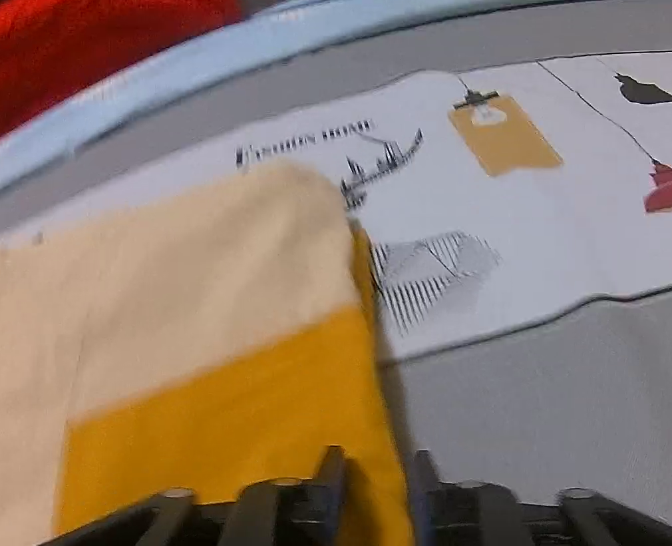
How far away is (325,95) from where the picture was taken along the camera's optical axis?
0.496 m

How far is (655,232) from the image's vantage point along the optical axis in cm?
25.7

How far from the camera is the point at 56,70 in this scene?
0.672 m

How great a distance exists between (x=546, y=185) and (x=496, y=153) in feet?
0.173

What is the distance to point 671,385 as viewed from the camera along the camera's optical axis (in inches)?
7.38

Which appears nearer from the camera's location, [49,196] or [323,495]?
[323,495]

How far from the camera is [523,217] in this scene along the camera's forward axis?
292mm

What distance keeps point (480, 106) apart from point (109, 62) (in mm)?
593

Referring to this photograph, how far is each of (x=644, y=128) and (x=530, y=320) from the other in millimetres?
233

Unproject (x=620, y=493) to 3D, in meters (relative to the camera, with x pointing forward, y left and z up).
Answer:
(0.161, -0.113, -0.085)

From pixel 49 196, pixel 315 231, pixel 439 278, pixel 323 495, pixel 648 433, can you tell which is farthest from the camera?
pixel 49 196

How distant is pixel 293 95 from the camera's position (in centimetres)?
51.8

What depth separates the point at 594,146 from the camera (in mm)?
331

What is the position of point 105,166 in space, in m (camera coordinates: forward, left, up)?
(0.536, 0.271, 0.131)

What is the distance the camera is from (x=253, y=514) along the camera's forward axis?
0.265 feet

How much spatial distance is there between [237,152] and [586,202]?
11.96 inches

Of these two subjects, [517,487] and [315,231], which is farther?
[315,231]
